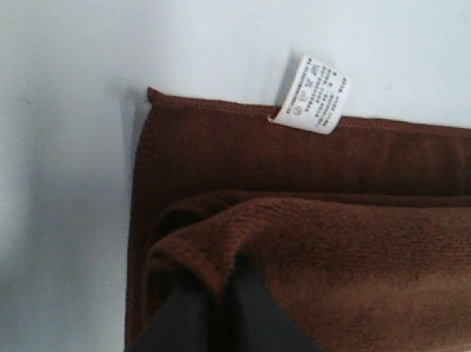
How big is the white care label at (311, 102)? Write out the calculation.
True size ≈ 2.7 cm
Opposite edges: (299, 128), (330, 66)
Size in the image = √((330 - 299)² + (128 - 66)²) = 69 px
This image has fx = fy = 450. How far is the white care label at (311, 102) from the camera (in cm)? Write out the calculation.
Depth = focal length · true size / size in the image = 450 · 2.7 / 69 = 17.6 cm
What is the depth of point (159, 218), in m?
0.164
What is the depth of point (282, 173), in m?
0.190
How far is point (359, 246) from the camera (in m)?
0.148
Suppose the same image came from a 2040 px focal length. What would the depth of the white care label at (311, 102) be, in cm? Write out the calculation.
Depth = focal length · true size / size in the image = 2040 · 2.7 / 69 = 79.8 cm
